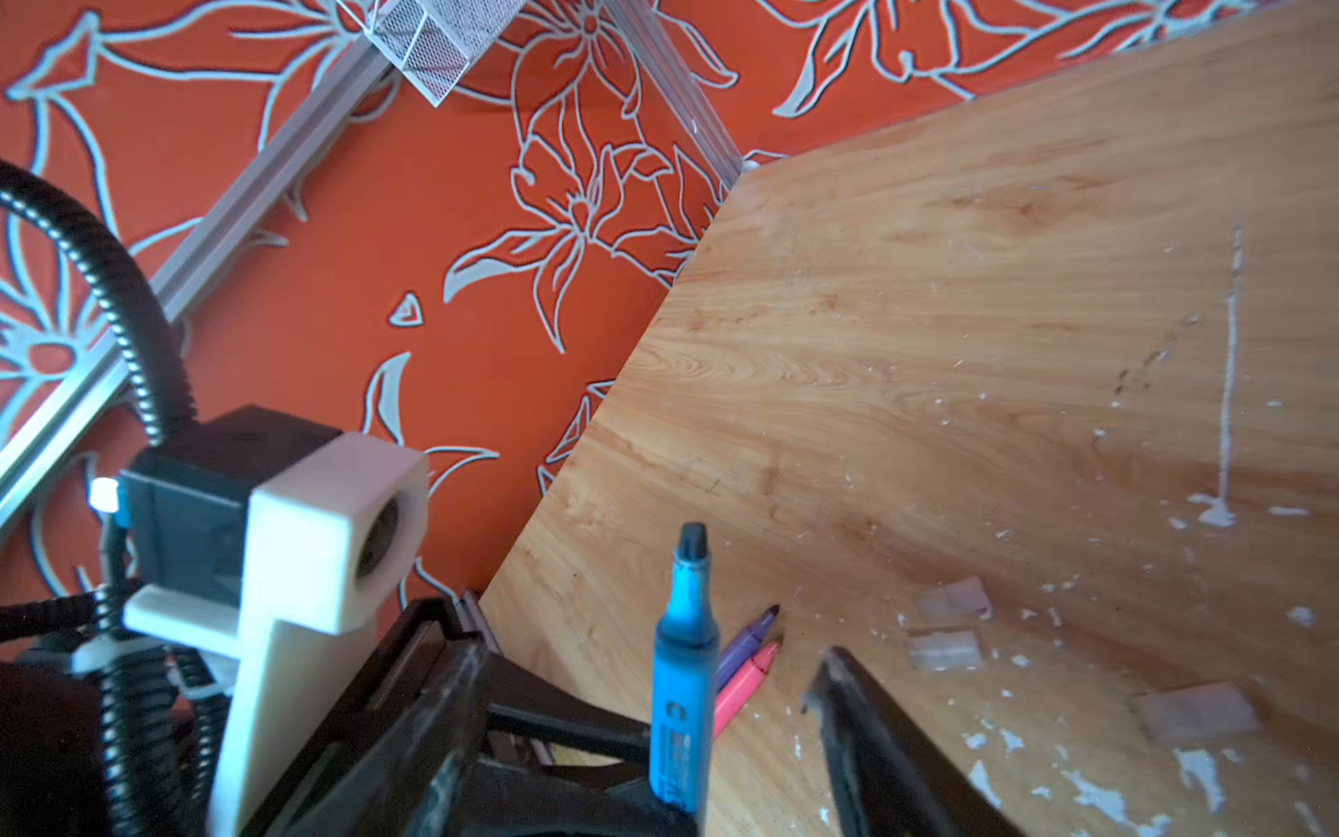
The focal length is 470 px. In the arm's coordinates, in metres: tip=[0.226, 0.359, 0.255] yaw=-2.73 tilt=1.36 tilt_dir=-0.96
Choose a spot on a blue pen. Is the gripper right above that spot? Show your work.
Blue pen: at (685, 632)
Going straight down, the gripper lands at: (684, 687)
Gap right in the picture ≈ 0.005 m
Gap up in the picture ≈ 0.007 m
Picture right, in the arm's axes = (cos(yaw), sin(yaw)) = (cos(-2.73), sin(-2.73)) = (-0.916, -0.400)
Picture up, in the arm's axes = (-sin(yaw), cos(yaw)) = (0.400, -0.916)
Move = gap right × picture right + gap up × picture up = 0.005 × (-0.916, -0.400) + 0.007 × (0.400, -0.916) = (-0.002, -0.008) m
Goal = tip + move = (0.226, 0.359) + (-0.002, -0.008) = (0.224, 0.351) m
Distance to move = √((-0.002)² + (-0.008)²) = 0.008 m
Lined up (within 0.02 m)? 0.008 < 0.02, so yes
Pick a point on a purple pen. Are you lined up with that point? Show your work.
Purple pen: at (746, 643)
Going straight down, the gripper lands at: (684, 687)
Gap right in the picture ≈ -0.107 m (measured in the arm's xy plane; from this camera angle, the point appears right of the landing spot)
Gap up in the picture ≈ 0.098 m
Picture right, in the arm's axes = (cos(yaw), sin(yaw)) = (cos(-2.73), sin(-2.73)) = (-0.916, -0.400)
Picture up, in the arm's axes = (-sin(yaw), cos(yaw)) = (0.400, -0.916)
Move = gap right × picture right + gap up × picture up = -0.107 × (-0.916, -0.400) + 0.098 × (0.400, -0.916) = (0.137, -0.047) m
Goal = tip + move = (0.226, 0.359) + (0.137, -0.047) = (0.363, 0.312) m
Distance to move = √(0.137² + (-0.047)²) = 0.145 m
Lined up (within 0.02 m)? 0.145 ≥ 0.02, so no
